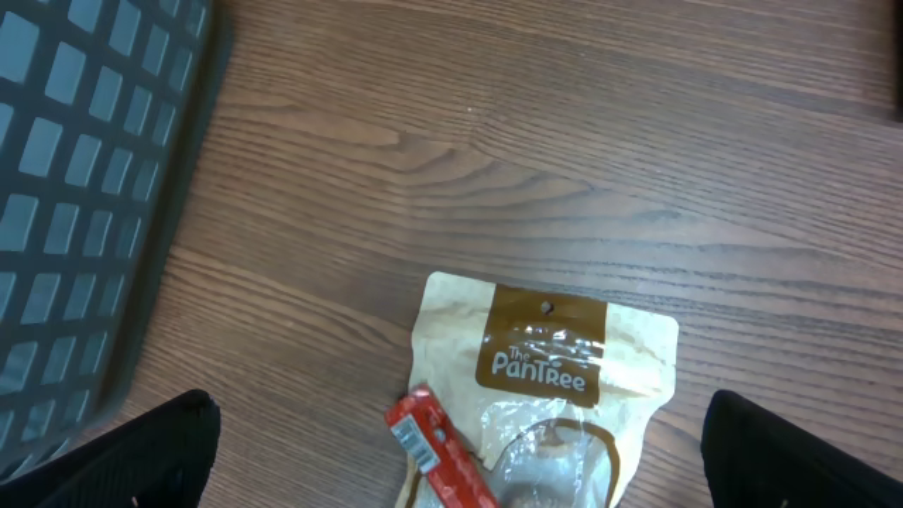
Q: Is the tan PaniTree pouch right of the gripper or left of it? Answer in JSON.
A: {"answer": "right"}
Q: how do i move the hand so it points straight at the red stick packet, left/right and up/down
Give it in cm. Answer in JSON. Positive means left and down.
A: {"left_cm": 0.7, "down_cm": 15.2}
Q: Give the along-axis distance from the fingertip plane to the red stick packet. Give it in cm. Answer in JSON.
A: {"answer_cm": 12.1}
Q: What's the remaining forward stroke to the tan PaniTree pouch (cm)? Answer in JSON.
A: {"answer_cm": 15.2}
